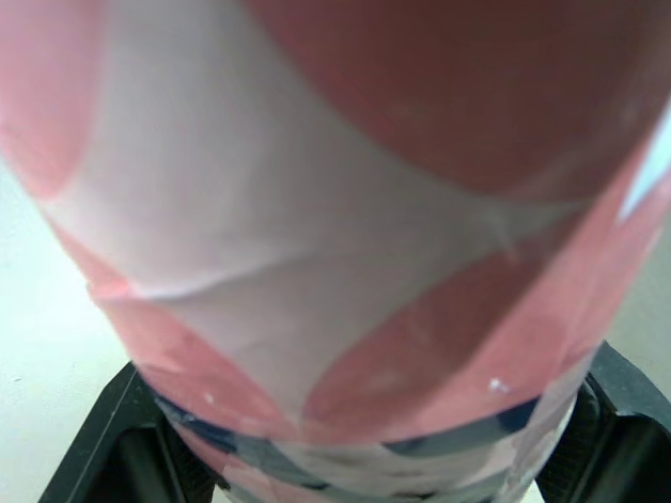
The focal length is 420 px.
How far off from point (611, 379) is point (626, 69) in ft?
0.148

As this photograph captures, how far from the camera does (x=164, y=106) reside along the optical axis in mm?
45

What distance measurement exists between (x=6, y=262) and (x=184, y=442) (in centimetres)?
13.0

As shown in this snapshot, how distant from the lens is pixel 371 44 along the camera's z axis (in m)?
0.047

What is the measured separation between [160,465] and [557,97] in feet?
0.237

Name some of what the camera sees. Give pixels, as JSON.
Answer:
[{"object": "tube", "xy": [333, 211]}]

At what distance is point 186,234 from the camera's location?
0.051m

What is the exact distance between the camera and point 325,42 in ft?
0.151

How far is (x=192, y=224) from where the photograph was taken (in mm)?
50

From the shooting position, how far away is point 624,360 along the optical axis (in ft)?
0.227

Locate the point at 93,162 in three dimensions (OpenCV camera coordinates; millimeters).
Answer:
(-30, -11, 51)

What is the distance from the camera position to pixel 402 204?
5.1cm

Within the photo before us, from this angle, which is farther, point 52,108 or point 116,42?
point 52,108

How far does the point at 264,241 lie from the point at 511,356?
0.112 ft

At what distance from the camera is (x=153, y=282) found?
0.055 meters

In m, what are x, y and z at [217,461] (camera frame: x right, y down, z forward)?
(-0.018, 0.032, 0.063)
